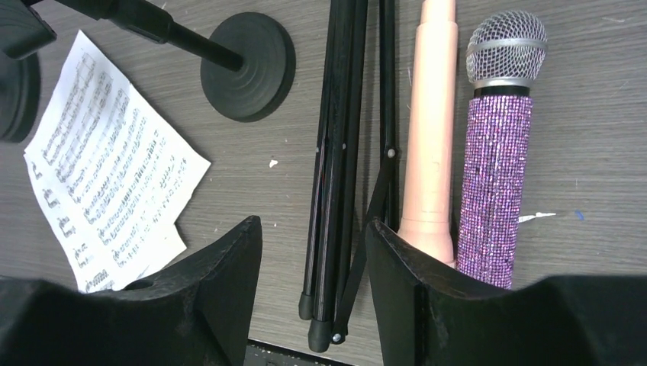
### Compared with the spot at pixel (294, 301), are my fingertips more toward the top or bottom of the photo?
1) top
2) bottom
1) top

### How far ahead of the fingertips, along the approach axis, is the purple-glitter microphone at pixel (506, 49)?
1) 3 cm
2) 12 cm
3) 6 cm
2) 12 cm

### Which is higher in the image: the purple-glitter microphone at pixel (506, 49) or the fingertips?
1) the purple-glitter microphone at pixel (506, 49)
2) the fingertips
1) the purple-glitter microphone at pixel (506, 49)

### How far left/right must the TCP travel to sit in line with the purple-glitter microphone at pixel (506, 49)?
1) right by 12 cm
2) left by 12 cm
1) right by 12 cm

